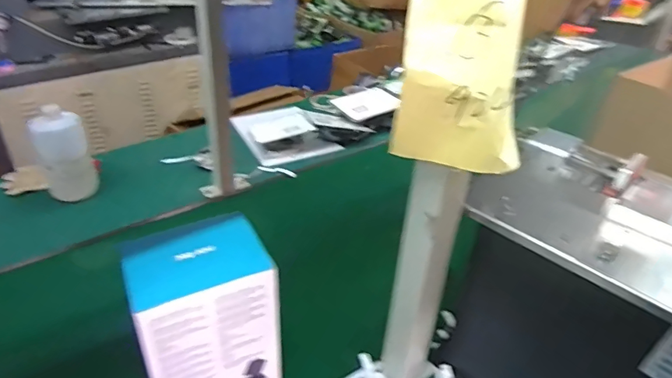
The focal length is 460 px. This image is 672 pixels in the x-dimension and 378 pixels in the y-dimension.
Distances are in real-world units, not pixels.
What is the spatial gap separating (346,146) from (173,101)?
4.042 ft

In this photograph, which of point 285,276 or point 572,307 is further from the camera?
point 285,276

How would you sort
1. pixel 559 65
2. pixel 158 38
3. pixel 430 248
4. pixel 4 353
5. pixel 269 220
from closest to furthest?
pixel 430 248, pixel 4 353, pixel 269 220, pixel 559 65, pixel 158 38

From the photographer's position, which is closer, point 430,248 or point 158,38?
point 430,248

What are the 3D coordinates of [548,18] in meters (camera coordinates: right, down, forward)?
(0.944, -0.769, 2.165)

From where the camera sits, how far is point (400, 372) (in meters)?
0.63

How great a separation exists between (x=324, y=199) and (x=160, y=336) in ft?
2.54

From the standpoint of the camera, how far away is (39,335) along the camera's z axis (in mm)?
665

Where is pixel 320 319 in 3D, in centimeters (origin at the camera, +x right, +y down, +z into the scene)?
(-4.5, 34.0, 123.3)

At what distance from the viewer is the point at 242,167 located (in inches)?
49.63

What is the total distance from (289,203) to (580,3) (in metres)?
1.74

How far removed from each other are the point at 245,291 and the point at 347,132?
76.3 cm

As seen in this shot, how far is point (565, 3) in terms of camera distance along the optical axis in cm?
212.2

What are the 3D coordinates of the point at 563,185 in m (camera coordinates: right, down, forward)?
(0.265, -0.006, 0.577)

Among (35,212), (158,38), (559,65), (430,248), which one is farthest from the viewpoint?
(158,38)

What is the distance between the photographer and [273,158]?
3.862 ft

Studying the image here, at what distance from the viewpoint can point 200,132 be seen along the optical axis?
1170mm

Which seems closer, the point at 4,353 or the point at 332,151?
the point at 4,353

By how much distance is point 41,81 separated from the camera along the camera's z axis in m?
1.77

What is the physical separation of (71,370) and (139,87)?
158.3 cm

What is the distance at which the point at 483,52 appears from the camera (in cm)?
36.5

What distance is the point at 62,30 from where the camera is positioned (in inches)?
69.79

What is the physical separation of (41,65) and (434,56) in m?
1.89
